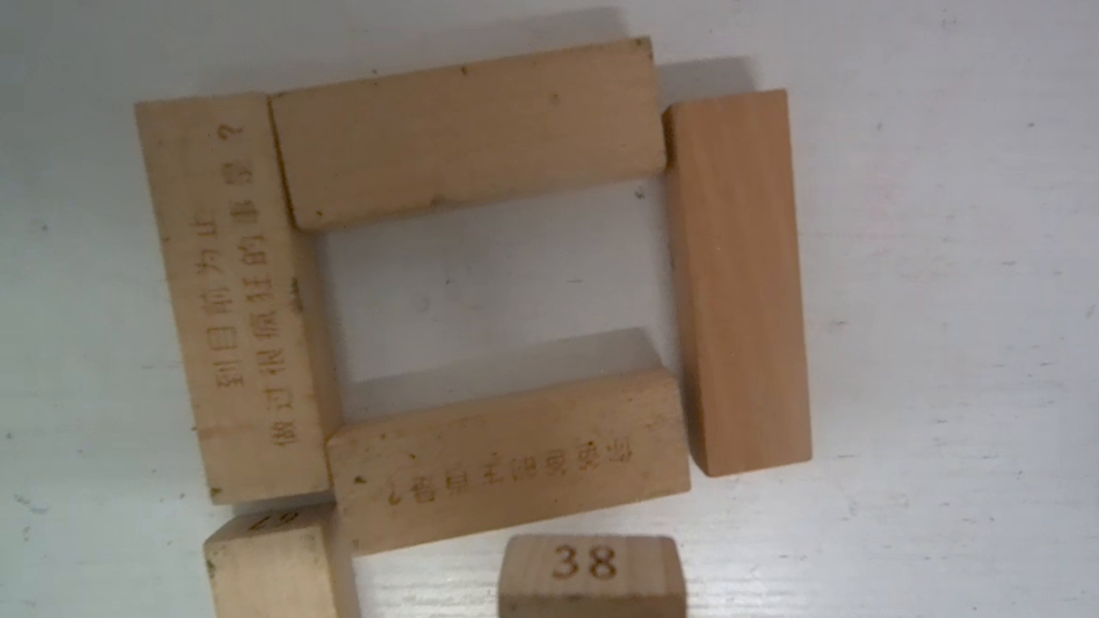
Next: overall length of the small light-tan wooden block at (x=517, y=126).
74 mm

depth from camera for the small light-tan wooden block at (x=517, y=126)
121 mm

